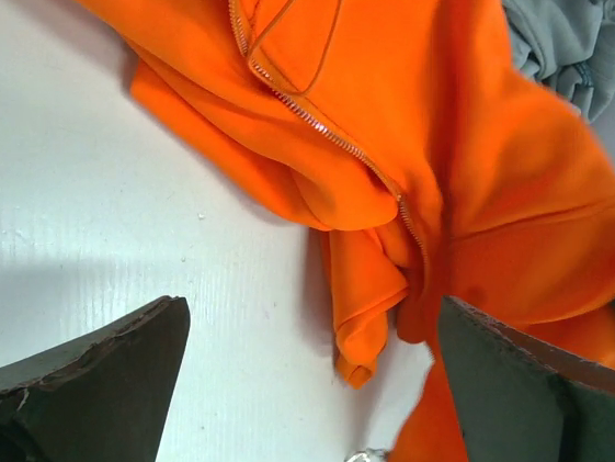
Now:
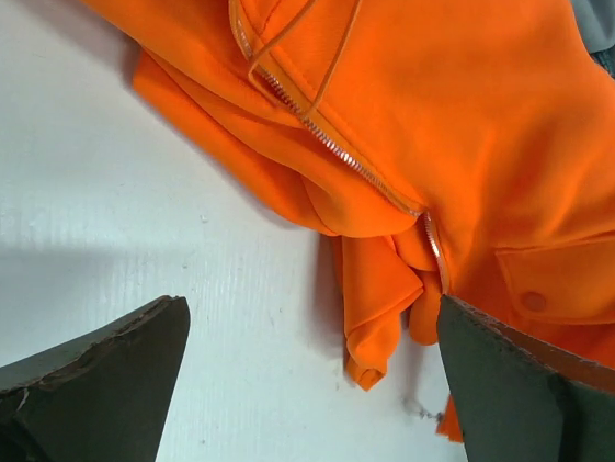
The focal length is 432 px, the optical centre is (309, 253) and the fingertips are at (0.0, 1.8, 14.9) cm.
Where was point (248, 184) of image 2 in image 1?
[240, 183]
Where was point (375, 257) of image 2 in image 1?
[362, 252]
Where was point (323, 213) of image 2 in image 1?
[314, 206]
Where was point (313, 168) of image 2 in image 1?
[303, 161]
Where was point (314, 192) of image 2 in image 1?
[304, 186]
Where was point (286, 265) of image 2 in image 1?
[279, 260]
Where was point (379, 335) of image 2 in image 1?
[367, 330]
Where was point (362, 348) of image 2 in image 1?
[350, 342]
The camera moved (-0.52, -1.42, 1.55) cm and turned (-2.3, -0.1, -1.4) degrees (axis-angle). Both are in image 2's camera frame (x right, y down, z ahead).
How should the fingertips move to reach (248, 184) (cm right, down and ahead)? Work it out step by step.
In image 1: (240, 183)
Lens distortion: small
With the camera's turn undone = (240, 183) rotated by (2.3, 0.1, 1.4) degrees = (242, 163)
Shift in y = 163 − 184 = -21 px
Pixels from centre = 163 − 253 = -90 px
Depth = (focal length × move down − pixels from centre × move ahead) ÷ shift = (432 × (-1.42) − (-90) × 1.55) ÷ (-21) = (-613.44 − (-139.5)) ÷ (-21) = -473.94 ÷ (-21) = 22.6 cm
Right of the camera = (x − centre x) × depth ÷ focal length = (248 − 309) × 22.6 ÷ 432 = -3.2 cm
Down from the camera = (y − centre y) × depth ÷ focal length = (184 − 253) × 22.6 ÷ 432 = -3.6 cm
Offset = (right, down, depth) − fingertips = (-3.2, -3.6, 22.6) − (0.0, 1.8, 14.9) = (-3.2, -5.4, 7.7) cm
Between the fingers? no
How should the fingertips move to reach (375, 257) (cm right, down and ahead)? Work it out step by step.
In image 1: (362, 252)
Lens distortion: small
With the camera's turn undone = (362, 252) rotated by (2.3, 0.1, 1.4) degrees = (363, 236)
Shift in y = 236 − 257 = -21 px
Pixels from centre = 236 − 253 = -17 px
Depth = (focal length × move down − pixels from centre × move ahead) ÷ shift = (432 × (-1.42) − (-17) × 1.55) ÷ (-21) = (-613.44 − (-26.35)) ÷ (-21) = -587.09 ÷ (-21) = 28.0 cm
Right of the camera = (x − centre x) × depth ÷ focal length = (375 − 309) × 28.0 ÷ 432 = 4.3 cm
Down from the camera = (y − centre y) × depth ÷ focal length = (257 − 253) × 28.0 ÷ 432 = 0.3 cm
Offset = (right, down, depth) − fingertips = (4.3, 0.3, 28.0) − (0.0, 1.8, 14.9) = (4.3, -1.5, 13.1) cm
Between the fingers? no
